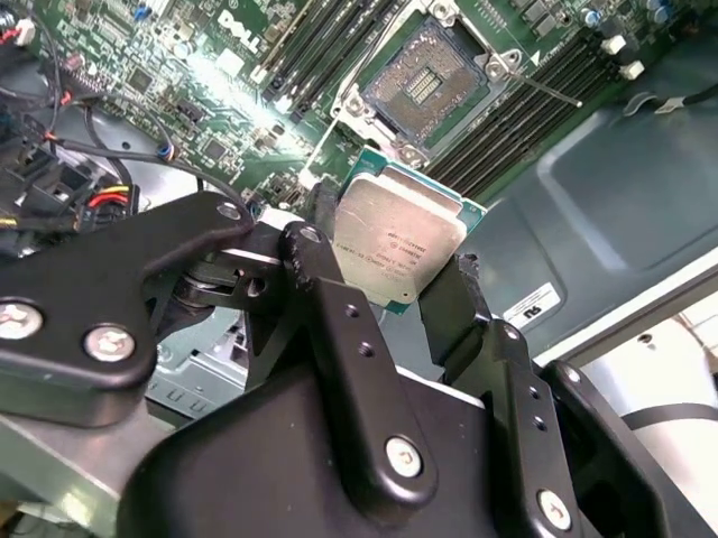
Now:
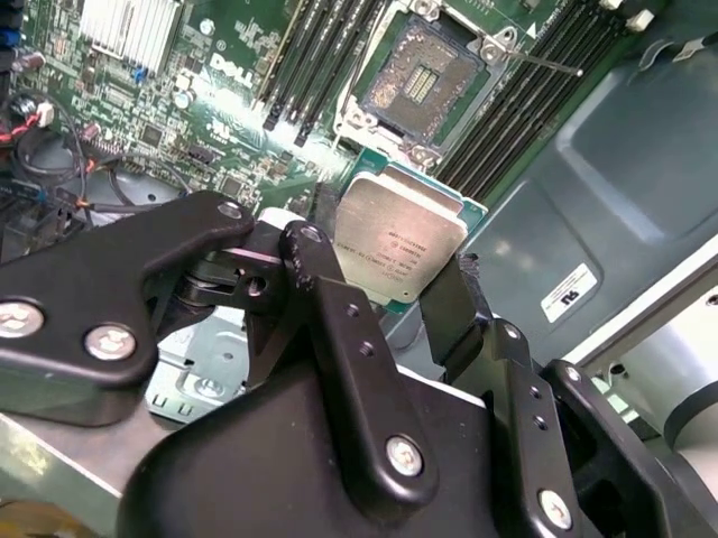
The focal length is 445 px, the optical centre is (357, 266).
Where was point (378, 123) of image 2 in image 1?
[375, 115]
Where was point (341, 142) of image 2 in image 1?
[335, 127]
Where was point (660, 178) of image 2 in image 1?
[629, 215]
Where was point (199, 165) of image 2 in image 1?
[185, 121]
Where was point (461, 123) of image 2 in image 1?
[454, 132]
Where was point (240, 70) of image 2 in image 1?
[248, 32]
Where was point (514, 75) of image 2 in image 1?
[511, 96]
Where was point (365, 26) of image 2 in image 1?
[382, 17]
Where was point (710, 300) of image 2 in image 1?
[641, 338]
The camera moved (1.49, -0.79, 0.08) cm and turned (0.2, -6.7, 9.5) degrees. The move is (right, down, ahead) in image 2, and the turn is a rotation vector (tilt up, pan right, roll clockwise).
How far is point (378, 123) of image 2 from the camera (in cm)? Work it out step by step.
In image 1: (375, 115)
Lens distortion: small
Corrected for the turn = (375, 115) rotated by (-0.2, 6.7, -9.5) degrees = (402, 110)
Disparity in x = 402 - 378 = 24 px
Pixels from centre = 402 - 357 = 45 px
Depth = (focal length × move right - pixels from centre × move ahead) / disparity = (445 × 1.49 - 45 × 0.08) / 24 = (663.05 - 3.6) / 24 = 659.45 / 24 = 27.5 cm
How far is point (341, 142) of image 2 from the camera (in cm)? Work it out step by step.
In image 1: (335, 127)
Lens distortion: small
Corrected for the turn = (335, 127) rotated by (-0.2, 6.7, -9.5) degrees = (364, 130)
Disparity in x = 364 - 341 = 23 px
Pixels from centre = 364 - 357 = 7 px
Depth = (focal length × move right - pixels from centre × move ahead) / disparity = (445 × 1.49 - 7 × 0.08) / 23 = (663.05 - 0.56) / 23 = 662.49 / 23 = 28.8 cm
